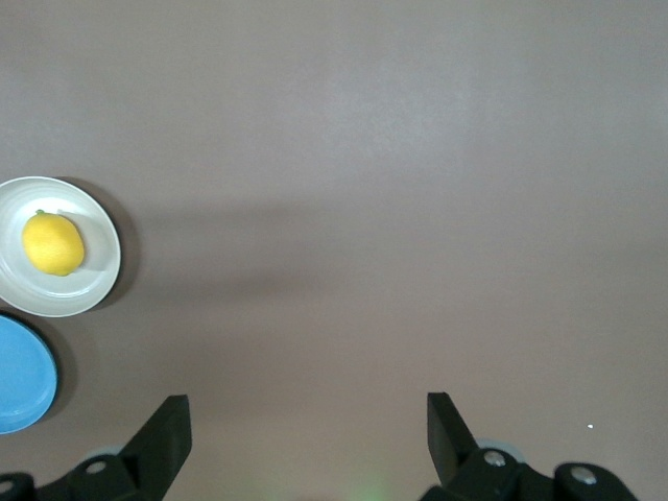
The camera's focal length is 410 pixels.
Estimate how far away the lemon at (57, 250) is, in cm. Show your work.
Real span ≈ 8.2 cm
Endpoints: (32, 217), (73, 270)
Apparent span = sqrt((73 - 32)^2 + (270 - 217)^2) = 67 px
Distance = focal length * real span / apparent span = 410 * 8.2 / 67 = 50.2 cm
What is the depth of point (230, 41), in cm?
52.4
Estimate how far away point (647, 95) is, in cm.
55.7
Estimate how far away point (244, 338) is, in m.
0.622
